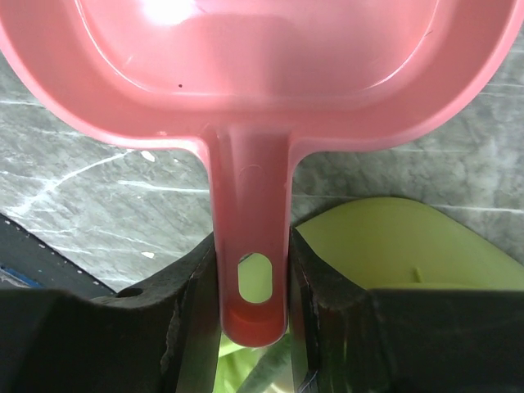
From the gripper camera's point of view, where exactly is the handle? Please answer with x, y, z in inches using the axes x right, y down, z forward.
(-0.2, -0.3, 4.1)
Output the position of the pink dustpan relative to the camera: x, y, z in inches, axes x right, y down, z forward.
(-0.2, -1.6, 4.6)
